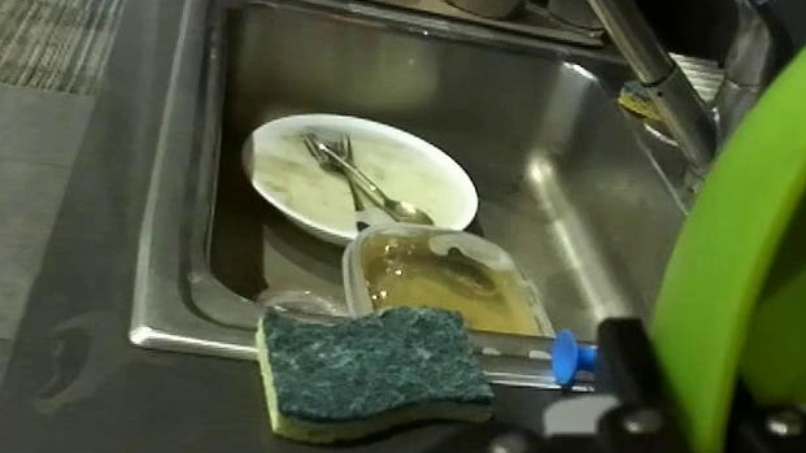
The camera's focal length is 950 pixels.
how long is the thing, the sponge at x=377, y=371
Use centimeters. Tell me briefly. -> The longest visible dimension of the sponge at x=377, y=371 is 10.8 centimeters.
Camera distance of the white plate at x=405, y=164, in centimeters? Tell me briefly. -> The white plate at x=405, y=164 lies at roughly 92.3 centimeters from the camera.
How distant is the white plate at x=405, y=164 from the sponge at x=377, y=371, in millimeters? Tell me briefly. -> As the crow flies, the sponge at x=377, y=371 to the white plate at x=405, y=164 is 488 millimeters.
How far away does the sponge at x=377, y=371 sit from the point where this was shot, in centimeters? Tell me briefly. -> The z-distance from the camera to the sponge at x=377, y=371 is 46.2 centimeters.
